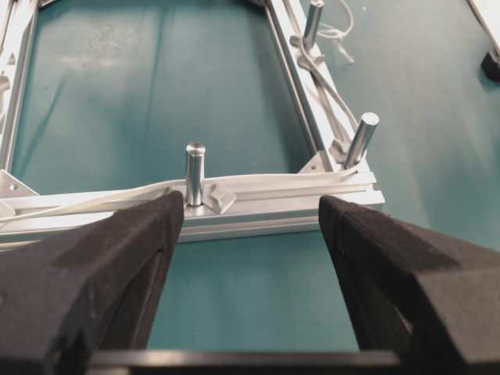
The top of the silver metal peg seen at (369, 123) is 3.3 inches above the work surface.
